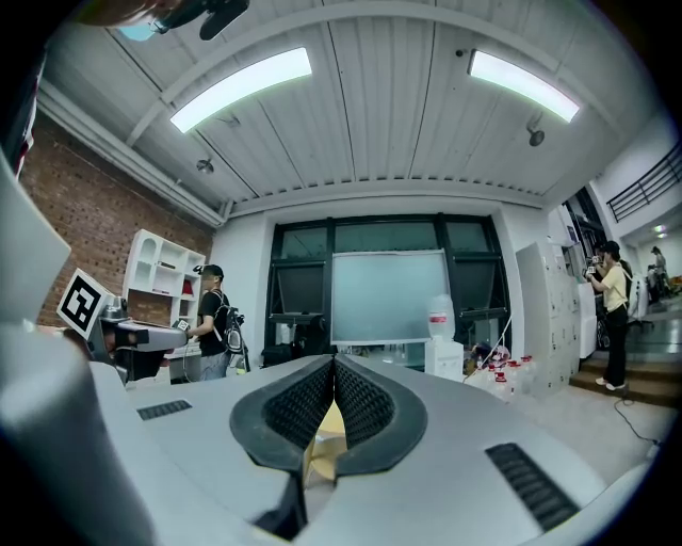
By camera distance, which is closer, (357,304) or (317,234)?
(357,304)

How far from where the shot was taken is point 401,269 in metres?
2.08

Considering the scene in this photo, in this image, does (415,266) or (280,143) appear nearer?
(280,143)

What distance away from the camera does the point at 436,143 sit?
1266mm

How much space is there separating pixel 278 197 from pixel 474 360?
336.0 centimetres

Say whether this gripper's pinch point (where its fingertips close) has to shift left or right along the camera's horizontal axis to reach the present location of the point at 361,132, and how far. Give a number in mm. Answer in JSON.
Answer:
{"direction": "right", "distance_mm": 231}

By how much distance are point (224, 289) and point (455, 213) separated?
141.84 inches

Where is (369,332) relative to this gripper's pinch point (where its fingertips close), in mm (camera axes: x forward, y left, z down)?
(1879, -394, 684)

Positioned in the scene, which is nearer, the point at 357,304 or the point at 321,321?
the point at 321,321

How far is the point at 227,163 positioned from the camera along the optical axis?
153.5 cm

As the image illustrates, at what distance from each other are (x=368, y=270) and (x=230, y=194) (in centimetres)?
238.0

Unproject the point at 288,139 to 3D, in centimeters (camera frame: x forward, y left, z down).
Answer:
(134.0, 52.6, -140.6)

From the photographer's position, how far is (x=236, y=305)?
1962 millimetres

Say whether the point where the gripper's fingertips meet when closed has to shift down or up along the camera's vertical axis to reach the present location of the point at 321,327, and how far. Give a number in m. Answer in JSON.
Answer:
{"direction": "down", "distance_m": 0.478}

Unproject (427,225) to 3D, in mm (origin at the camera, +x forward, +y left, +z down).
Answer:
(2217, -1349, -750)

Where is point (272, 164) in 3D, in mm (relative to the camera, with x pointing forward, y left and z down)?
(1654, 810, -1336)

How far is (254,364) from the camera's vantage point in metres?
1.77

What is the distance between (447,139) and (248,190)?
8.490 feet

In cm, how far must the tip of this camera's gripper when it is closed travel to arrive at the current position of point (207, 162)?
201.3

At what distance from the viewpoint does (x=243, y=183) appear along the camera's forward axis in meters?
1.90

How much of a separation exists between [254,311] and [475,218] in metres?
3.52

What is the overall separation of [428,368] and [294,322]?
1671mm

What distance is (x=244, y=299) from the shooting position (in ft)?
6.44

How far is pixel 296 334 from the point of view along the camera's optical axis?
2134 mm

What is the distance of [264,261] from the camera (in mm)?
2150
